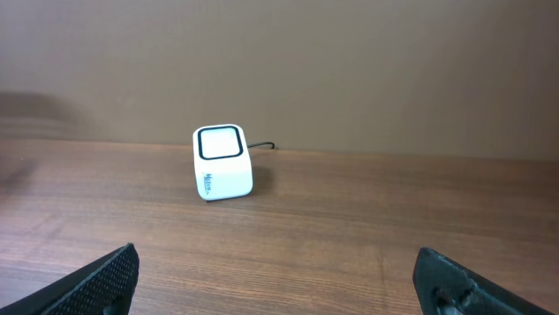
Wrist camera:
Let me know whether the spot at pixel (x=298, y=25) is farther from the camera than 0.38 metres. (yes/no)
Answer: Yes
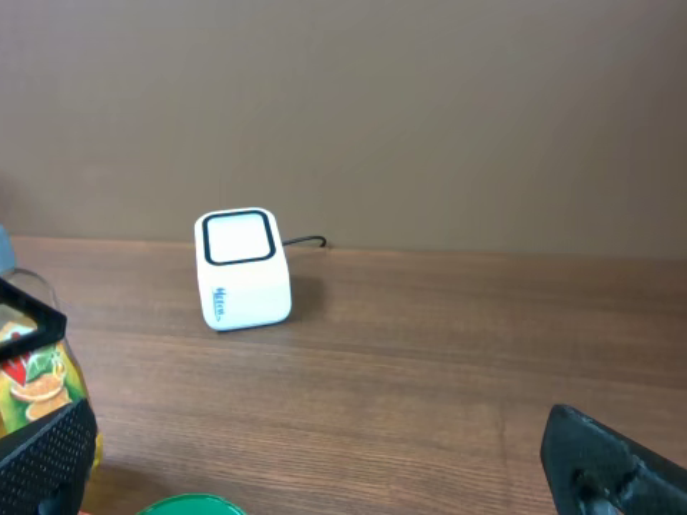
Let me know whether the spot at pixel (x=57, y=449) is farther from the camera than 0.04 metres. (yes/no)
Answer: Yes
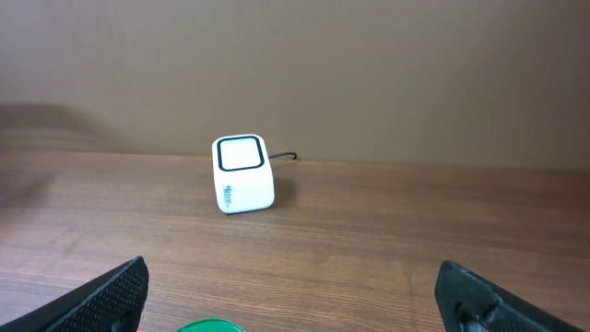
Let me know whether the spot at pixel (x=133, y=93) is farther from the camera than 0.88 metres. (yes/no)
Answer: No
